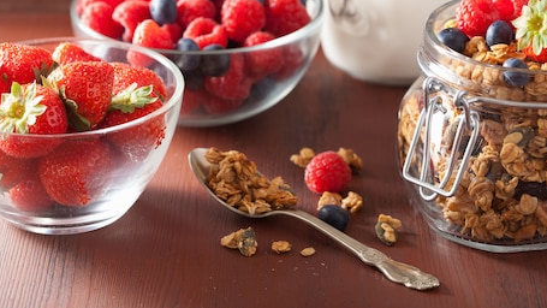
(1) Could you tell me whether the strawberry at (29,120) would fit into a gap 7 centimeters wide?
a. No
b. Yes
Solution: b.
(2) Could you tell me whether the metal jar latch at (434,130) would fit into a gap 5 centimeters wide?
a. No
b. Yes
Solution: b.
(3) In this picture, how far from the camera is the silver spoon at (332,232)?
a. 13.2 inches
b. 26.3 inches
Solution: b.
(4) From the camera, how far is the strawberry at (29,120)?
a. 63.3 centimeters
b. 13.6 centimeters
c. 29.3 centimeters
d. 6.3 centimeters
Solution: a.
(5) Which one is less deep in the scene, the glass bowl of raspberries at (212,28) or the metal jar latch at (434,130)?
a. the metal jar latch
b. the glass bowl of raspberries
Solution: a.
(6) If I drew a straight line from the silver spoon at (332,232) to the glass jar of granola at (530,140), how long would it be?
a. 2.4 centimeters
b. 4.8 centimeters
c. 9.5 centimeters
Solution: c.
